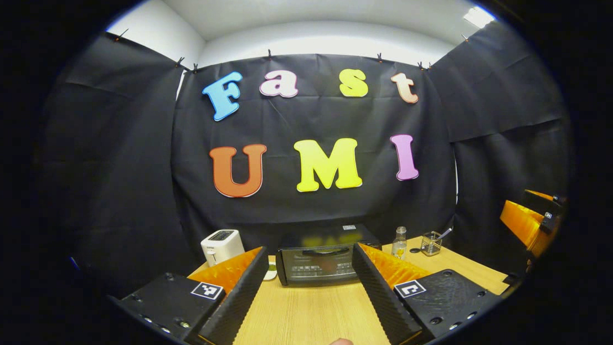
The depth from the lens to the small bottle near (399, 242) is 53.2 cm.
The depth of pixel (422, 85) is 88.5 cm.
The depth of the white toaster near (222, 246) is 55.5 cm.
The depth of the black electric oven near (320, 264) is 48.1 cm.
